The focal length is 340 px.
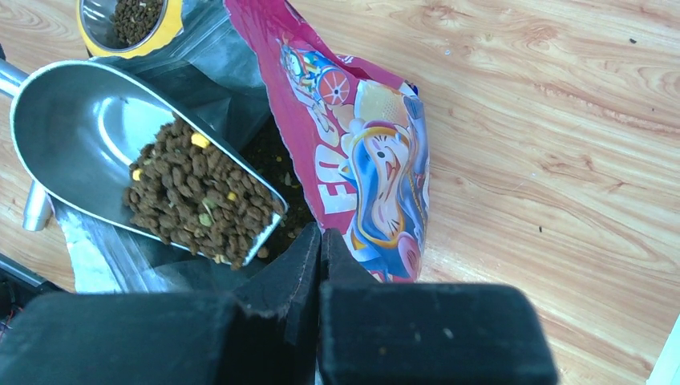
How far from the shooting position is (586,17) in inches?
15.19

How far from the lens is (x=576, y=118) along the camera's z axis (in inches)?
15.23

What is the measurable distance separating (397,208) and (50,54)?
0.638m

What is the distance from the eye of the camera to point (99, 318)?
32 millimetres

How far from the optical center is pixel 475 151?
16.07 inches

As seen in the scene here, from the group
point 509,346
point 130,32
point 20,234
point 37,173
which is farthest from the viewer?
point 20,234

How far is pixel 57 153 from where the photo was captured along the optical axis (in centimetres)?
18.0

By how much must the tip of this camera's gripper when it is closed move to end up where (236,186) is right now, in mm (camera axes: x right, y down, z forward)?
(-49, -20, 42)

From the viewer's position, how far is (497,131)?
404mm

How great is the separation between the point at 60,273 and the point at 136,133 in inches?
19.04

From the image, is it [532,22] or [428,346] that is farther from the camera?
[532,22]

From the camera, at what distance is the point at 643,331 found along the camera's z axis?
0.372 metres

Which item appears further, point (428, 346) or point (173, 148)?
point (173, 148)

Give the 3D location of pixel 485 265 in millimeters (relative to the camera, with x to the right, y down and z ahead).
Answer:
(176, 89, 405)

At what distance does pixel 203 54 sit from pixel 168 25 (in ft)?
1.024

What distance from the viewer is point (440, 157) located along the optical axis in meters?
0.416

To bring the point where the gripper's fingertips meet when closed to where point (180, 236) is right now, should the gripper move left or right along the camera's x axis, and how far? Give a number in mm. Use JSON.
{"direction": "left", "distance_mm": 85}

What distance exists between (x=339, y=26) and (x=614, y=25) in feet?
1.030

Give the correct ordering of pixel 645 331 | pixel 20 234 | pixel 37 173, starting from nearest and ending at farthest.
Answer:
1. pixel 37 173
2. pixel 645 331
3. pixel 20 234

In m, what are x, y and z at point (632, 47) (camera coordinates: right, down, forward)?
(0.327, -0.158, 0.376)

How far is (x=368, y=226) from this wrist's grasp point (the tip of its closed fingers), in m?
0.022

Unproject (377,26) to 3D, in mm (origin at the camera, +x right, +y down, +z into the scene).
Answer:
(52, -208, 434)

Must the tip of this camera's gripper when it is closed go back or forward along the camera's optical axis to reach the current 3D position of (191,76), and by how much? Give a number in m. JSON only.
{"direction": "forward", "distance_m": 0.052}

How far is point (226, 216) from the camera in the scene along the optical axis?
19.4cm

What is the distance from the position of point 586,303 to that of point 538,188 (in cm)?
13.8

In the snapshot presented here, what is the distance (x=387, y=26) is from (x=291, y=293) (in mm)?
428

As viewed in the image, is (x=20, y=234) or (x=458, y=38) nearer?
(x=458, y=38)
